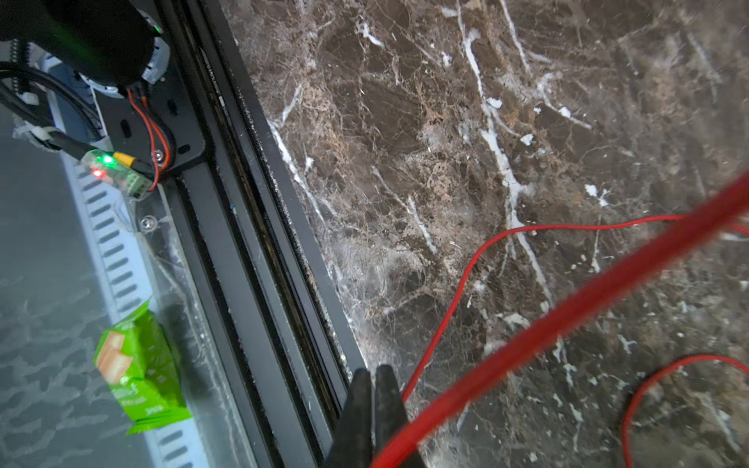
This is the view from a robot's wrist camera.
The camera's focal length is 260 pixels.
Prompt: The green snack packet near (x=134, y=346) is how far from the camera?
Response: 16.6 cm.

